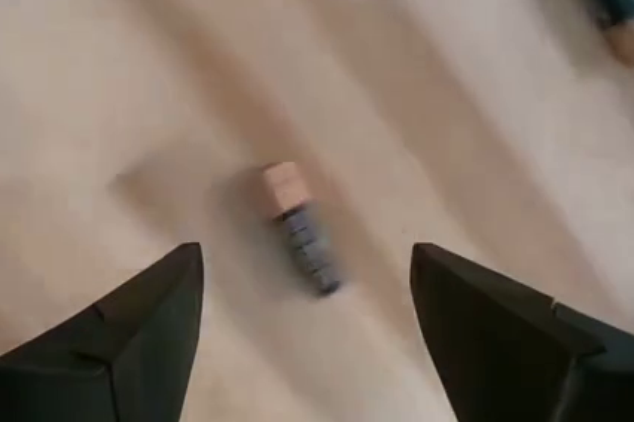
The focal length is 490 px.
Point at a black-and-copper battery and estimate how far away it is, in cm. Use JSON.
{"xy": [290, 196], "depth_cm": 16.4}
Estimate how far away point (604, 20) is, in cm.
16.3
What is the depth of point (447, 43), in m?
0.16
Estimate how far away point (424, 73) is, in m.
0.16
